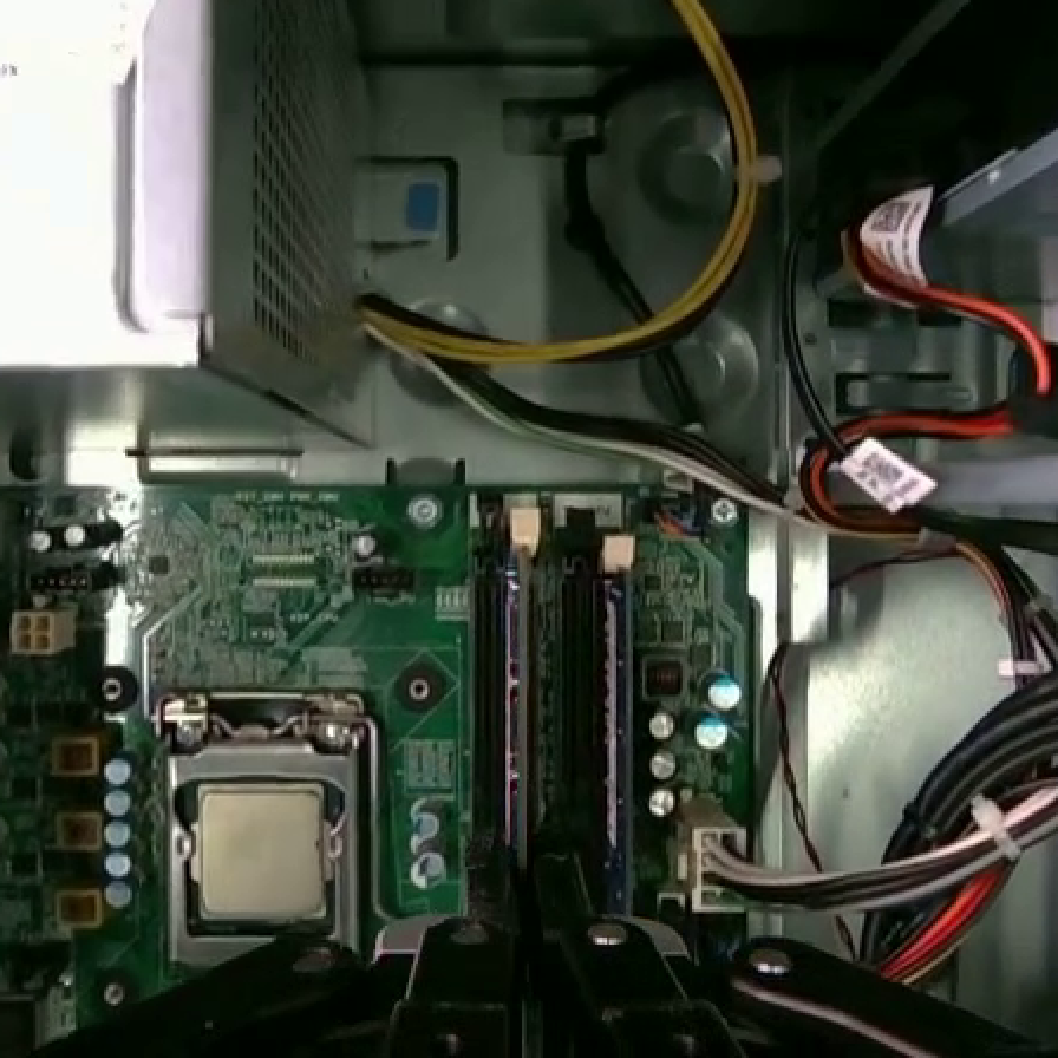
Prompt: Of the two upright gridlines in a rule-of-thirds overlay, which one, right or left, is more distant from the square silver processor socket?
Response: right

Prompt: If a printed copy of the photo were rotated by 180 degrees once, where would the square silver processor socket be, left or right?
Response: right

